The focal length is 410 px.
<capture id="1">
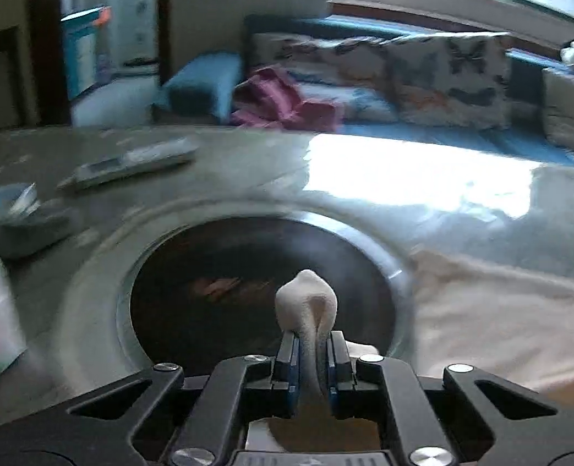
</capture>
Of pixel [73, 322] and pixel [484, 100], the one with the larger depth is pixel [484, 100].
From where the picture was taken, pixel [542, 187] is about 529 millimetres away.
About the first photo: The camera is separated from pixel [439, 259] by 354 millimetres.
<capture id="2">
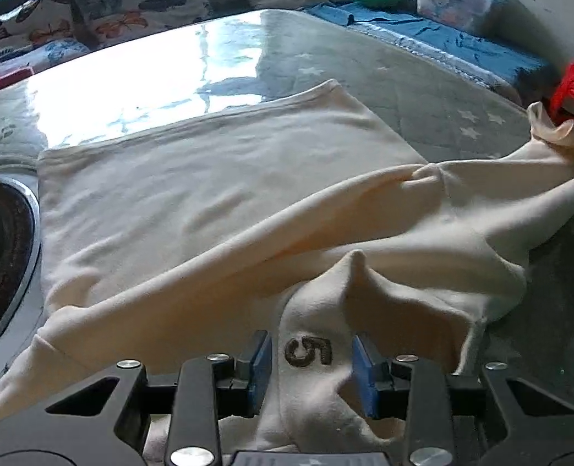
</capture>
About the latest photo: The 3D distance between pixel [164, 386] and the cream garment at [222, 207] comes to 177 millimetres.
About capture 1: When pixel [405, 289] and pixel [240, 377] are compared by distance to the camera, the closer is pixel [240, 377].
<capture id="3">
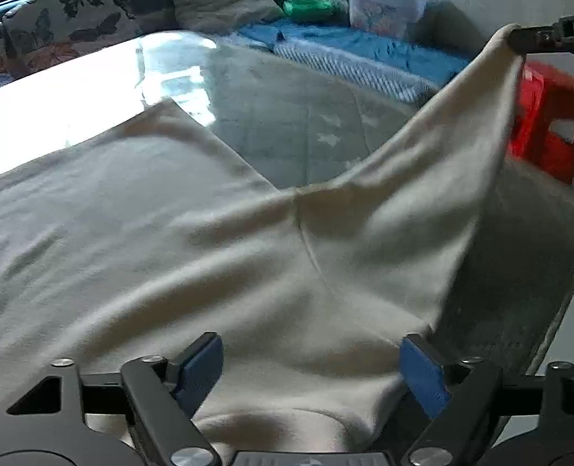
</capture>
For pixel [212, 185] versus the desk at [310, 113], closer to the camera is pixel [212, 185].
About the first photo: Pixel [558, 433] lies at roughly 56 millimetres from the camera.
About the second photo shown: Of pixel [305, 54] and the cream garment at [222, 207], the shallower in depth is the cream garment at [222, 207].
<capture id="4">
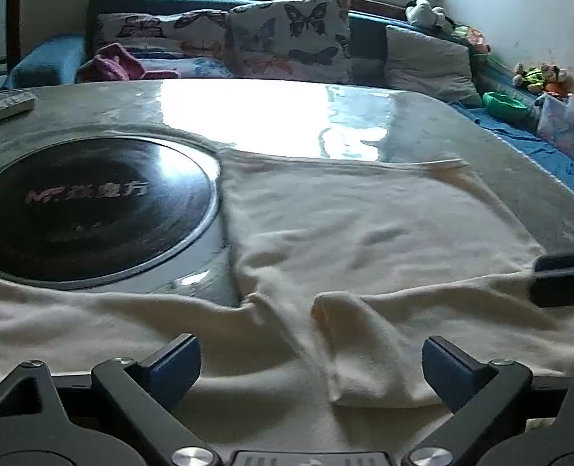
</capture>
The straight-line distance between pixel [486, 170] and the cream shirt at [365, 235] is 281 millimetres.
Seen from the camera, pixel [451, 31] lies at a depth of 2223 millimetres.
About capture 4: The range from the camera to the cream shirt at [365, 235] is 314 millimetres.
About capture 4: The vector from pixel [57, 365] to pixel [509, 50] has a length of 2867 millimetres.
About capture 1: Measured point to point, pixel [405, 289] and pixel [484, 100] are 1744 millimetres apart.
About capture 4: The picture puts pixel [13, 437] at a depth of 55 millimetres.
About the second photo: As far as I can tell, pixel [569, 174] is 264 millimetres from the camera.
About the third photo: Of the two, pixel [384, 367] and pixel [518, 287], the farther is pixel [518, 287].
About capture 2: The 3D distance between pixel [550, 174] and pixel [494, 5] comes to 1825 millimetres.
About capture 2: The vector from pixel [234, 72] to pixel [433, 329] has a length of 368 millimetres.
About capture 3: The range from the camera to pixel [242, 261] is 215 millimetres.
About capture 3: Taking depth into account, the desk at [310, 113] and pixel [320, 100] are 35 millimetres apart.
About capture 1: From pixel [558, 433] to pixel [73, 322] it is 322 millimetres.
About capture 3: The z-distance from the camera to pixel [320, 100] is 405 millimetres.
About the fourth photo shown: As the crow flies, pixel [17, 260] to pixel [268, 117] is 356 millimetres.
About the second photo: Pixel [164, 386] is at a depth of 94 millimetres.
